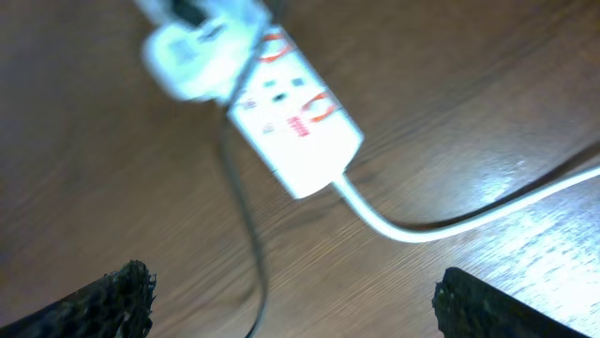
Question: Where in the image do you see a socket, and how far from the camera (in centimeters)? Answer "can't see it" if you can't see it.
Answer: (295, 127), 22.8 centimetres

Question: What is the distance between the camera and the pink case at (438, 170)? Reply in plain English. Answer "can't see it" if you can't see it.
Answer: can't see it

